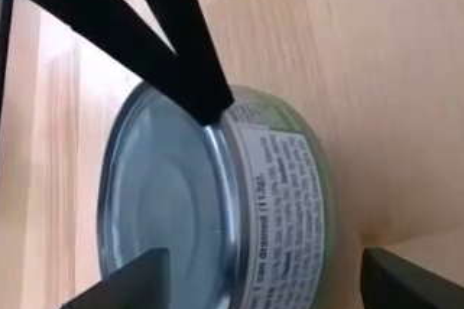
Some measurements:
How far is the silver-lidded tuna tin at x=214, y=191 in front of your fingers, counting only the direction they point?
0.8 centimeters
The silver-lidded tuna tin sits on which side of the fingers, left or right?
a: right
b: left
b: left
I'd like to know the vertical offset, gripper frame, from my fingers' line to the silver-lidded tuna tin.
1.7 centimeters up
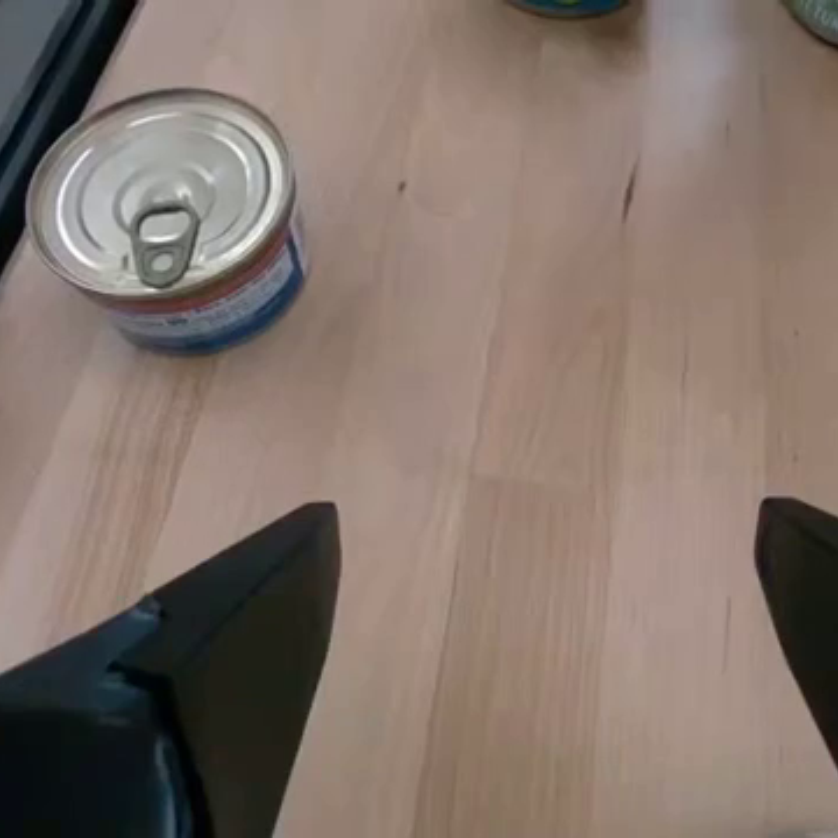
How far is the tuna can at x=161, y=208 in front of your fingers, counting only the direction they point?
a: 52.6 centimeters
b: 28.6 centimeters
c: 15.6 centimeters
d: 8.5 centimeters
c: 15.6 centimeters
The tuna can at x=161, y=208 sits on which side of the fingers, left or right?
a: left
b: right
a: left
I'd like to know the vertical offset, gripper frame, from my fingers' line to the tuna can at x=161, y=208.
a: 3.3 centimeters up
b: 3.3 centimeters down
a: 3.3 centimeters up
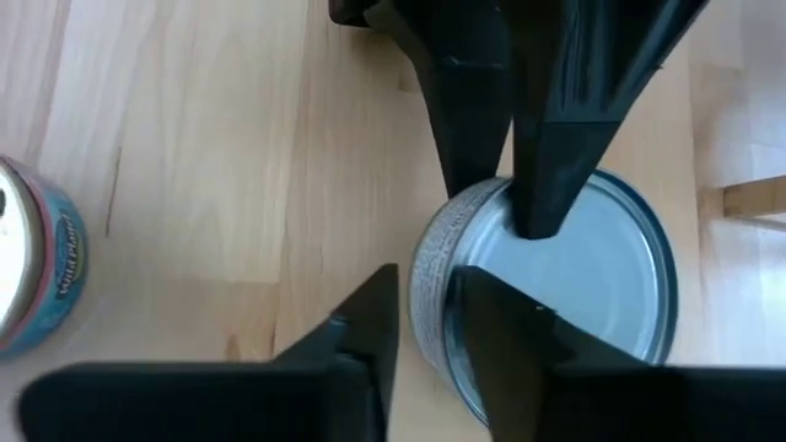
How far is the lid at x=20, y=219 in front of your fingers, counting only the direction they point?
0.9 centimeters
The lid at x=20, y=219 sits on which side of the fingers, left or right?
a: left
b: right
a: left
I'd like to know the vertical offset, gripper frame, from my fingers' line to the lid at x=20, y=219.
1.7 centimeters up
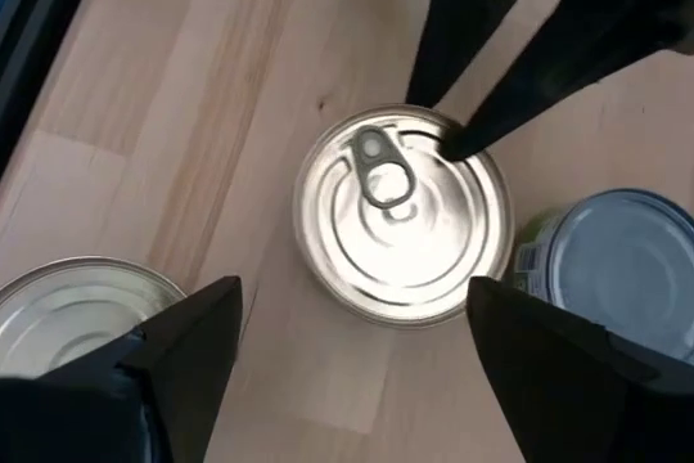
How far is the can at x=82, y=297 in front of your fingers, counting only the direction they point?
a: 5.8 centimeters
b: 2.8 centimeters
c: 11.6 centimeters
b: 2.8 centimeters
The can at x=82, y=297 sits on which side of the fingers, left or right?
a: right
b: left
b: left
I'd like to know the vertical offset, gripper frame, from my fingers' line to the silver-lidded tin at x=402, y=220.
0.2 centimeters up
